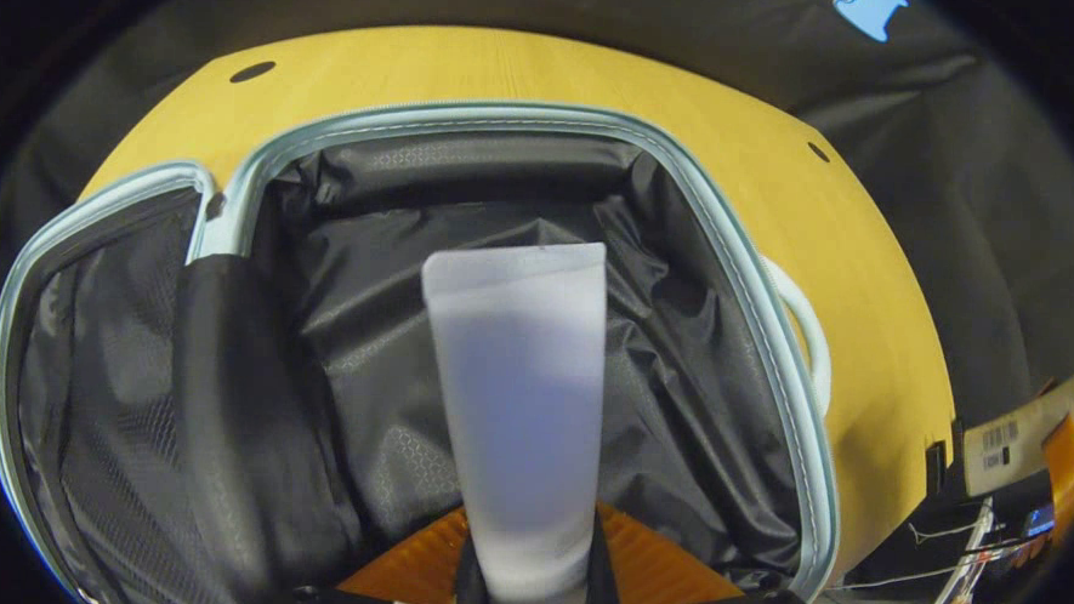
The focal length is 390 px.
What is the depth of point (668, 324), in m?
0.198
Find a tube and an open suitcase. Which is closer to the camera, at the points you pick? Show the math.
Tube: pixel (521, 419), depth ≈ 8.7 cm
Open suitcase: pixel (375, 340), depth ≈ 17.0 cm
Compare the depths: 8.7 < 17.0
Closer to the camera: tube
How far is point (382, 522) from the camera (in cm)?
13.6
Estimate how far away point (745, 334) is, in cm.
16.3
